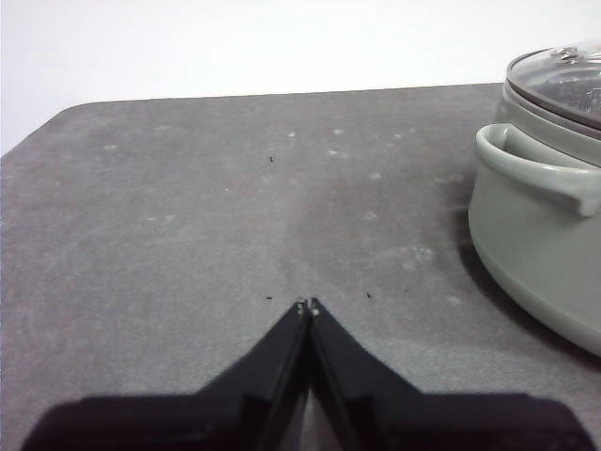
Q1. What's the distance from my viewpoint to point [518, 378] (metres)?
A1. 0.248m

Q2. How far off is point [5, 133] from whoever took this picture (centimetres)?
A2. 74.6cm

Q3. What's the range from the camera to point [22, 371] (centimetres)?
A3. 26.3cm

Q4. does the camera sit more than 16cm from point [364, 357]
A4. No

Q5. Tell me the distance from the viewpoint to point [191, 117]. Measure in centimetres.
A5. 66.5cm

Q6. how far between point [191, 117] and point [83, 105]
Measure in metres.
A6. 0.221m

